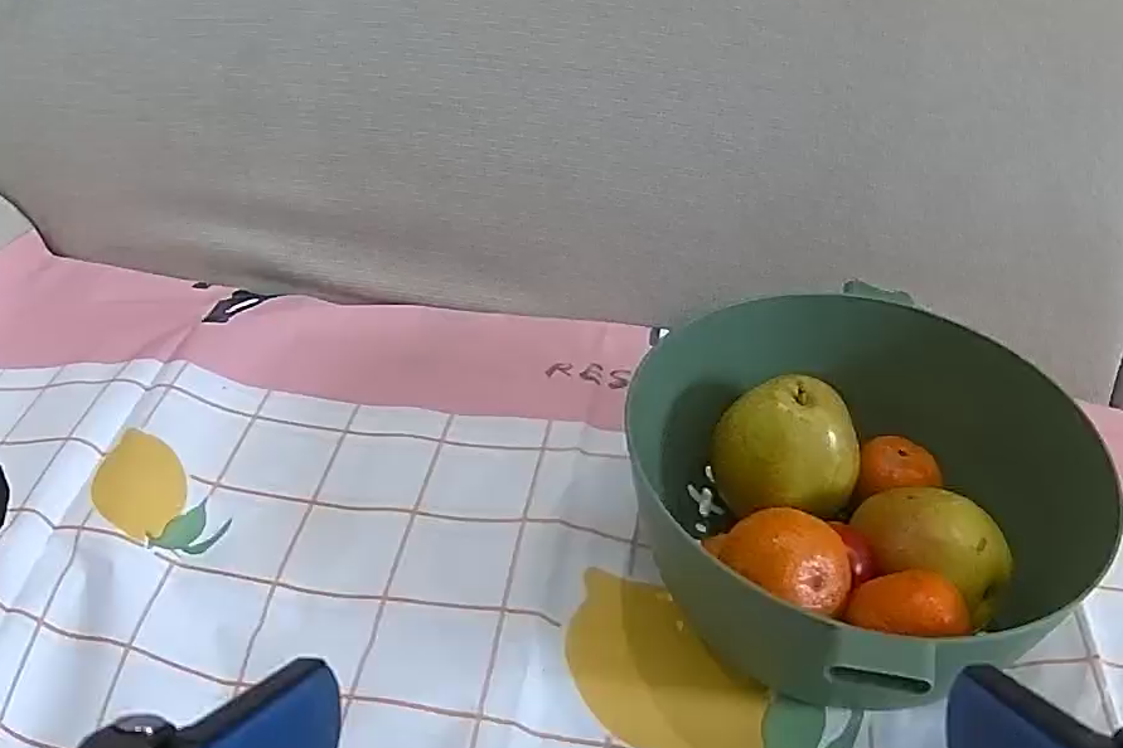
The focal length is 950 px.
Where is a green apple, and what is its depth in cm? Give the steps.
Pixel: (783, 447)
Edges: (711, 446), (857, 444)
Size in the image = √((857 - 711)² + (446 - 444)²) = 146 px
Real size ≈ 6.0 cm
Distance from the camera = focal length · real size / size in the image = 950 · 6.0 / 146 = 39.0 cm
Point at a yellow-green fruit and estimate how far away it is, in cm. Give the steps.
Pixel: (915, 528)
Edges: (865, 500), (1008, 583)
Size in the image = √((1008 - 865)² + (583 - 500)²) = 165 px
Real size ≈ 6.6 cm
Distance from the camera = focal length · real size / size in the image = 950 · 6.6 / 165 = 38.0 cm
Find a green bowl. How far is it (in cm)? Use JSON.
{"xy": [915, 374], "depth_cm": 42.0}
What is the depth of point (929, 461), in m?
0.410
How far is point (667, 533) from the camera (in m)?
0.316
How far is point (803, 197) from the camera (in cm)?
52.0
